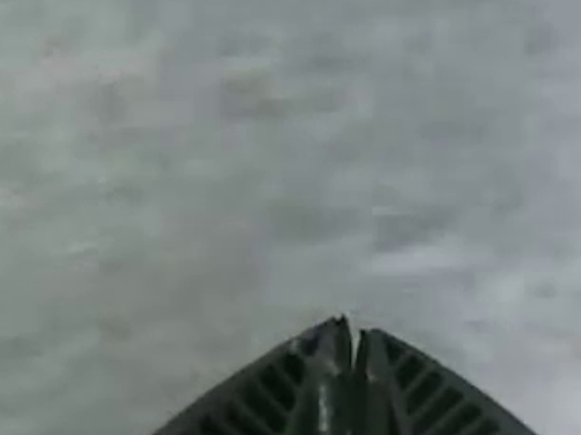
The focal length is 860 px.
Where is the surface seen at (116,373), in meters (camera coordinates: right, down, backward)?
(-0.029, 0.027, -0.153)

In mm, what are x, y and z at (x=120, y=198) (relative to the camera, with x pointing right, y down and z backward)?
(-29, -3, -152)

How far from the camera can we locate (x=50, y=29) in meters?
0.149

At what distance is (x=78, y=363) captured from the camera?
0.152 meters

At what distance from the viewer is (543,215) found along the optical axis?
161 millimetres

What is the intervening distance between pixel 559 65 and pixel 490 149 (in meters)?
0.021

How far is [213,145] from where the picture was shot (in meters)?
0.153

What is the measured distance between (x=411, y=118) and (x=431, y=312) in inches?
1.43

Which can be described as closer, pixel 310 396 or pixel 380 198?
pixel 310 396

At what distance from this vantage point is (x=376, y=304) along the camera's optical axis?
158mm

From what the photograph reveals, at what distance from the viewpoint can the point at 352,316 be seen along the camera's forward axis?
158mm

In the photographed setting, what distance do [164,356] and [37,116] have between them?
46mm

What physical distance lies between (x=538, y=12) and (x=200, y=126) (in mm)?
67

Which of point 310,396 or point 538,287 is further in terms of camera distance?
point 538,287

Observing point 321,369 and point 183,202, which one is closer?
point 321,369

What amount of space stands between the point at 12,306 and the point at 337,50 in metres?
0.070

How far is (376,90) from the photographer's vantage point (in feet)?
0.513

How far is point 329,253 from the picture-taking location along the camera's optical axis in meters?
0.157

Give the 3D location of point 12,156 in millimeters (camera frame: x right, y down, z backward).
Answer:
(-46, -10, -150)

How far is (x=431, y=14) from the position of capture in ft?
0.515

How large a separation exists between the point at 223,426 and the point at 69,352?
5.5 cm
